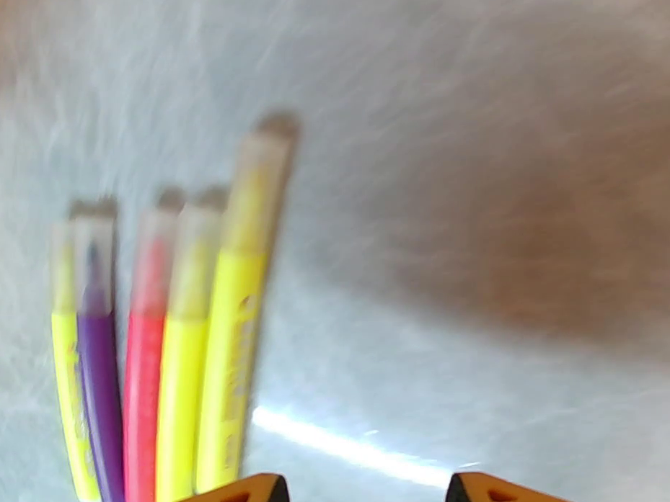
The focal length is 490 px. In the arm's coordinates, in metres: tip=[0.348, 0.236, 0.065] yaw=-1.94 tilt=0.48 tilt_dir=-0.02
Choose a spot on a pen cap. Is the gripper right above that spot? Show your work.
Pen cap: at (249, 218)
Spot straight below the gripper: (395, 390)
Offset right in the image ≈ -0.046 m
Offset up in the image ≈ 0.054 m
Image right, in the arm's axes = (cos(yaw), sin(yaw)) = (cos(-1.94), sin(-1.94)) = (-0.361, -0.933)
Image up, in the arm's axes = (-sin(yaw), cos(yaw)) = (0.933, -0.361)
Move = offset right × image right + offset up × image up = -0.046 × (-0.361, -0.933) + 0.054 × (0.933, -0.361) = (0.067, 0.023) m
Target = tip + move = (0.348, 0.236) + (0.067, 0.023) = (0.415, 0.259) m
Length of the move = √(0.067² + 0.023²) = 0.071 m
Lined up (within 0.02 m)? 0.071 ≥ 0.02, so no
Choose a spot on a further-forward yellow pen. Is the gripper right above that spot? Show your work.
Further-forward yellow pen: at (63, 239)
Spot straight below the gripper: (395, 390)
Offset right in the image ≈ -0.128 m
Offset up in the image ≈ 0.049 m
Image right, in the arm's axes = (cos(yaw), sin(yaw)) = (cos(-1.94), sin(-1.94)) = (-0.361, -0.933)
Image up, in the arm's axes = (-sin(yaw), cos(yaw)) = (0.933, -0.361)
Move = offset right × image right + offset up × image up = -0.128 × (-0.361, -0.933) + 0.049 × (0.933, -0.361) = (0.092, 0.102) m
Target = tip + move = (0.348, 0.236) + (0.092, 0.102) = (0.440, 0.338) m
Length of the move = √(0.092² + 0.102²) = 0.137 m
Lined up (within 0.02 m)? 0.137 ≥ 0.02, so no
